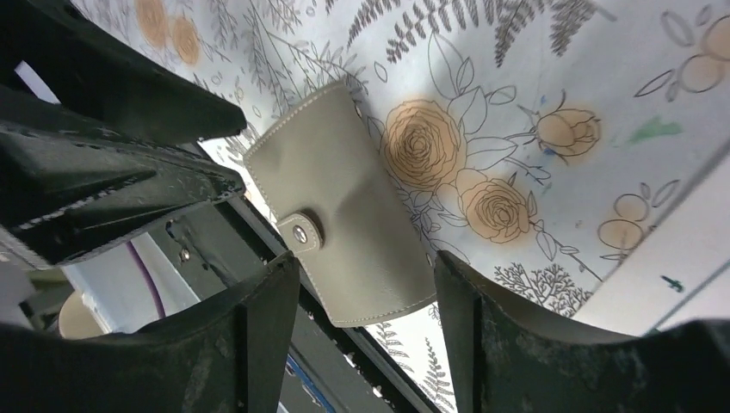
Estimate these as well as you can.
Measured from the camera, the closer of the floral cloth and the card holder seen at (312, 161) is the floral cloth.
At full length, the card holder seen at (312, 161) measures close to 4 inches.
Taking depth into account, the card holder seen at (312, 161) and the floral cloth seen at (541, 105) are 4 inches apart.
